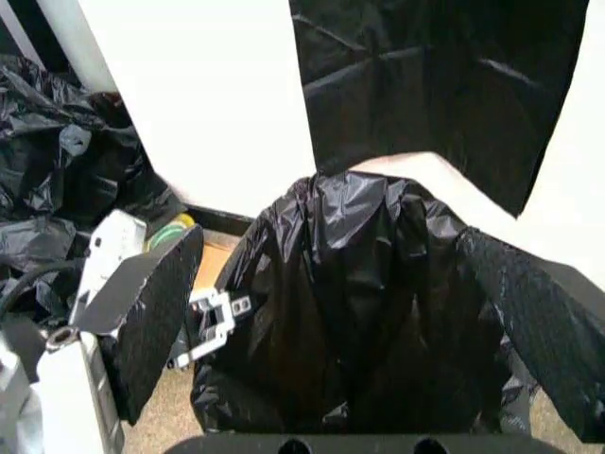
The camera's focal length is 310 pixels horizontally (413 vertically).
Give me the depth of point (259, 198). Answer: 649 millimeters
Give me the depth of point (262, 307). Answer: 331 millimeters
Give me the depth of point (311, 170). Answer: 545 millimeters
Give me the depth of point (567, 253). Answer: 405 millimeters
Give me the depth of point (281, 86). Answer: 476 millimeters
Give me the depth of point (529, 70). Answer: 282 millimeters
